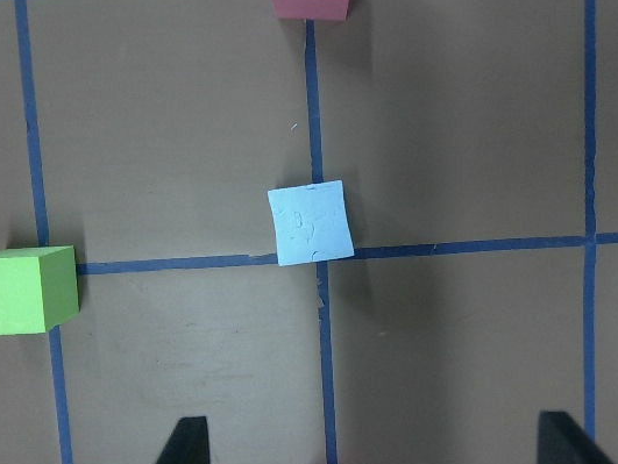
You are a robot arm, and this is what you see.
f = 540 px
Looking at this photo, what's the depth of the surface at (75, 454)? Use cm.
49.9 cm.
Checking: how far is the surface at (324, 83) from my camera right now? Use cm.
46.6 cm.
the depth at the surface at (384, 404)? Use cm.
49.2 cm.
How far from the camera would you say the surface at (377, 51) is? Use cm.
46.3 cm.
